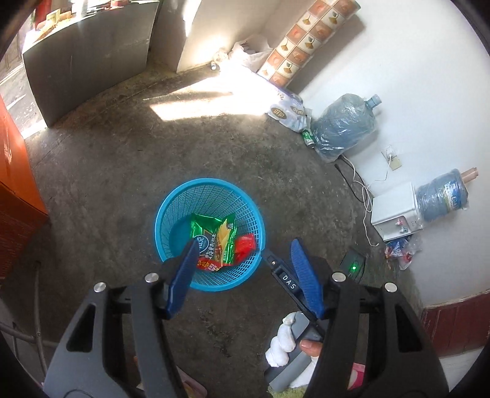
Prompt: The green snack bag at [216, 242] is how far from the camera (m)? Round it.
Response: Roughly 0.51 m.

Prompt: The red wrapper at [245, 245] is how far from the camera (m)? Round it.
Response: Roughly 0.44 m.

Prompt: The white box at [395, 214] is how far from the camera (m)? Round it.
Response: Roughly 0.94 m.

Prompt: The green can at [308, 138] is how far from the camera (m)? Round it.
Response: Roughly 0.98 m.

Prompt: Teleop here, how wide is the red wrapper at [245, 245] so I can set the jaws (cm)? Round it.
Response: 5 cm, roughly.

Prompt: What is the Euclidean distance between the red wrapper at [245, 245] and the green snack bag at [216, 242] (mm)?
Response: About 111 mm.

